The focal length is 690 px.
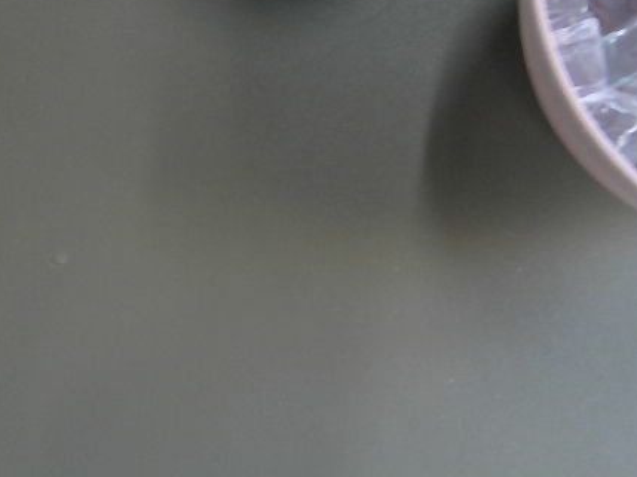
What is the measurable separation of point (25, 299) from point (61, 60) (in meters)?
0.11

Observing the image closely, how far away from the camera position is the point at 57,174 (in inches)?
12.24

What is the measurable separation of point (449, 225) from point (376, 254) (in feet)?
0.11

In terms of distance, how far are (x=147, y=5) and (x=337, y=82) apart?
0.311 ft

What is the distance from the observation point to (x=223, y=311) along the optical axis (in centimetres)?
30.7

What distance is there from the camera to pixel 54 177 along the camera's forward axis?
311 mm

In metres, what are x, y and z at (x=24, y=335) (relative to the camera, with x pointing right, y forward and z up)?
(-0.133, 0.307, -0.044)

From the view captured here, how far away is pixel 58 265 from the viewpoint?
0.31 metres

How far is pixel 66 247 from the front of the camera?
1.014 ft

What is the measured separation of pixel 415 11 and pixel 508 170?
83 millimetres

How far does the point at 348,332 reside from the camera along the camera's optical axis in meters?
0.30

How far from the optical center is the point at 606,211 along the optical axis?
0.31 meters

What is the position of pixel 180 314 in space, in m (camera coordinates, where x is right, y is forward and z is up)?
(-0.062, 0.307, -0.034)

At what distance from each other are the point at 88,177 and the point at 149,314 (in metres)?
0.07

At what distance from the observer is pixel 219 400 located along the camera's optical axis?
0.30 m

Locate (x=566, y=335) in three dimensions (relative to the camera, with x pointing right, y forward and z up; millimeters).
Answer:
(109, 304, -42)

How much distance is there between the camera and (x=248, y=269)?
308mm

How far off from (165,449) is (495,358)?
15.1cm
